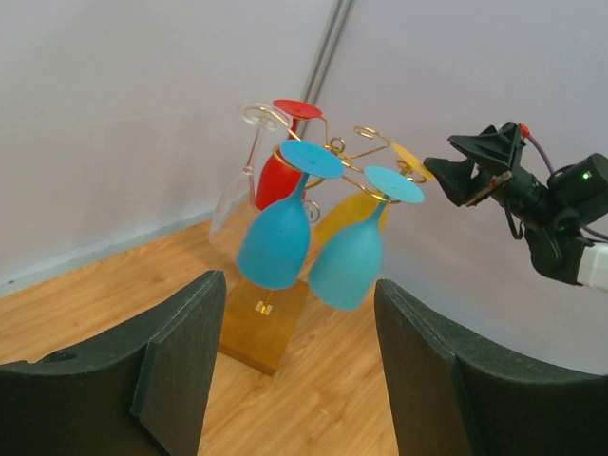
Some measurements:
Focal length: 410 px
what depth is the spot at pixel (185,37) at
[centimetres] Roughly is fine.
61 centimetres
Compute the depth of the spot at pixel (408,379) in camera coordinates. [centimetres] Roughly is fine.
10 centimetres
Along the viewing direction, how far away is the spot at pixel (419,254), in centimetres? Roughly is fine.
91 centimetres
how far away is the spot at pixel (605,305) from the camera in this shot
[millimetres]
728 millimetres
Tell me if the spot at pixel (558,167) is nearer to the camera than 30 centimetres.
no
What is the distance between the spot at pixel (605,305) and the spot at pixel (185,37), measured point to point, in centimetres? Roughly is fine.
84 centimetres
